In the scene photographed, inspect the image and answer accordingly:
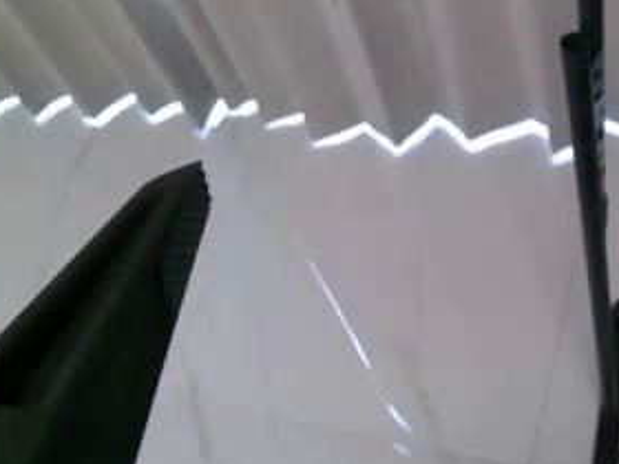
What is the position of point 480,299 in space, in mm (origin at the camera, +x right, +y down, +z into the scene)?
(327, 129, 1338)

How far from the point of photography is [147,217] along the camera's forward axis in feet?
0.66

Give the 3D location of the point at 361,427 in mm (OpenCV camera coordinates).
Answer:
(96, 343, 1274)

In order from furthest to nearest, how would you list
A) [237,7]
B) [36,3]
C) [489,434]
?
[36,3]
[237,7]
[489,434]

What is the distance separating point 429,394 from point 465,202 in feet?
1.40

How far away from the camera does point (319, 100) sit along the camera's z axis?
1678mm

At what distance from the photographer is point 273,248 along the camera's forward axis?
158.4cm

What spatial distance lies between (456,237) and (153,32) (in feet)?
2.87

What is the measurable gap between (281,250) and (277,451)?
43.9 centimetres

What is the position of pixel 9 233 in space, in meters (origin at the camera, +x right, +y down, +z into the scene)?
(-0.715, 0.001, 1.884)

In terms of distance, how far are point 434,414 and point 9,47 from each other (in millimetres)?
1456

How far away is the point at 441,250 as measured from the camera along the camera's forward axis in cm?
143.2

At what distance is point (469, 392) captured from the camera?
1.24m

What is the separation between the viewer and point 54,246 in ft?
5.91

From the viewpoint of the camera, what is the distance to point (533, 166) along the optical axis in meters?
1.47

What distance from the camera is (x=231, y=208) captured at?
1.69 metres

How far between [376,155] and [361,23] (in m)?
0.32

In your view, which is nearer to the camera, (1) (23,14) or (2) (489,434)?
(2) (489,434)

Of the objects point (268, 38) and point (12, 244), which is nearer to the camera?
point (268, 38)

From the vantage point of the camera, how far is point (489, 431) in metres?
1.19

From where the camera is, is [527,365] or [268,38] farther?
[268,38]

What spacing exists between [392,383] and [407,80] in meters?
0.65

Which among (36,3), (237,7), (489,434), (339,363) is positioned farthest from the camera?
(36,3)
